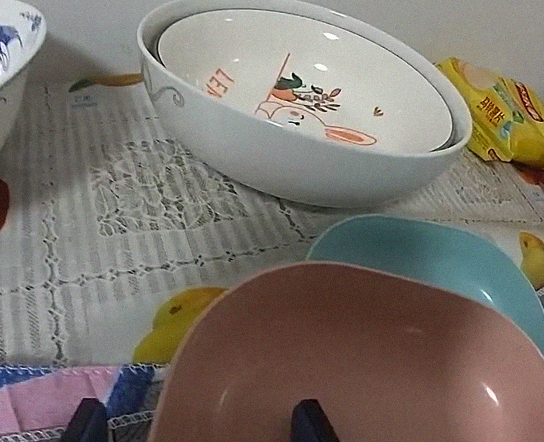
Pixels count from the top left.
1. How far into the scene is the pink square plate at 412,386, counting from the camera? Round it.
Maybe 13 cm.
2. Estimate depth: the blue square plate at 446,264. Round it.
I'd estimate 21 cm.
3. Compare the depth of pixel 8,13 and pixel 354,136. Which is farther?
Looks like pixel 354,136.
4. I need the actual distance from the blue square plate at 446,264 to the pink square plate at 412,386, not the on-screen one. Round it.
~9 cm
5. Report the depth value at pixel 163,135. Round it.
The depth is 26 cm.
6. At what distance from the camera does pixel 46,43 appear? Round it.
It's 25 cm away.
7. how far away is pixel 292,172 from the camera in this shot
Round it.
It's 18 cm away.
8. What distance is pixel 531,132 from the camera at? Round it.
33 cm from the camera.
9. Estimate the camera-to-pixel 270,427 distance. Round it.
11 cm from the camera.
